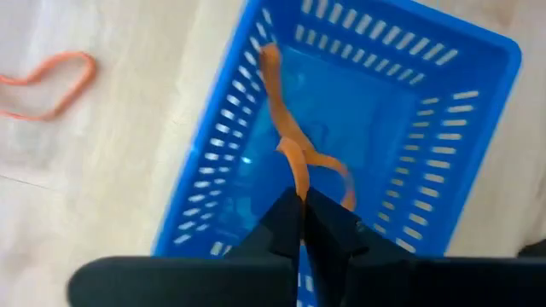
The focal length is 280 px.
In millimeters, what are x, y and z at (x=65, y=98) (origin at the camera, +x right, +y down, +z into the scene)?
(-130, -36, 169)

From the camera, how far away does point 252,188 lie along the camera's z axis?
168 mm

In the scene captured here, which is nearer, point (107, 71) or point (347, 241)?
point (347, 241)

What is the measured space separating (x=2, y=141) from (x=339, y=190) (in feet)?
0.69

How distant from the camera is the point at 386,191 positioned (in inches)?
6.43

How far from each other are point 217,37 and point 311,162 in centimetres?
9.4

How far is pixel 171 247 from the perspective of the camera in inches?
4.55

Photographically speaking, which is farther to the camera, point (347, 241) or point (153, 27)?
point (153, 27)

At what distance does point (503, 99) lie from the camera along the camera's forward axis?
0.368ft

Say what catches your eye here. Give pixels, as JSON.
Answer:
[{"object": "orange rubber band", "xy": [293, 146]}]

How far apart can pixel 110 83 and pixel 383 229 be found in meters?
0.18

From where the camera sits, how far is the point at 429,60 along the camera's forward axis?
0.14m

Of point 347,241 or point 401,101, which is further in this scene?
point 401,101

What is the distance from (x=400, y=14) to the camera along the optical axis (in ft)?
0.38

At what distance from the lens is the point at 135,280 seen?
0.04 m

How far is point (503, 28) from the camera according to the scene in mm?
167

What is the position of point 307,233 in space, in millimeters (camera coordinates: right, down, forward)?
(11, 26, 93)

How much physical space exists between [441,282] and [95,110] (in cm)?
19.4
